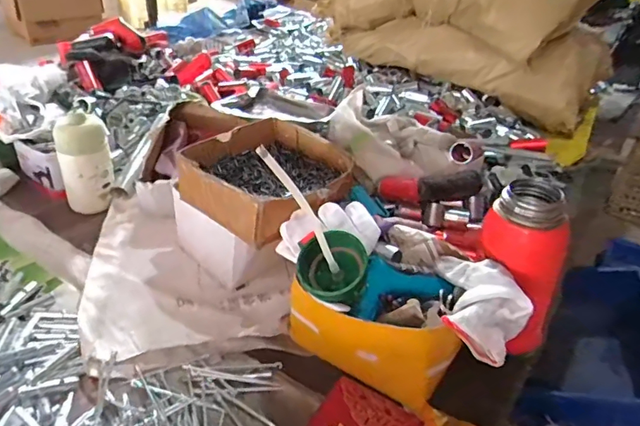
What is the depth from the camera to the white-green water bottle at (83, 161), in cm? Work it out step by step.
Opposite edges: (76, 107), (94, 214)
Real span parallel to the image plane ~ 15.5 cm
Span in the image = sqrt((94 - 76)**2 + (214 - 107)**2) = 109 px
Focal length ~ 460 px
Depth = focal length * real span / span in the image = 460 * 15.5 / 109 = 65.4 cm
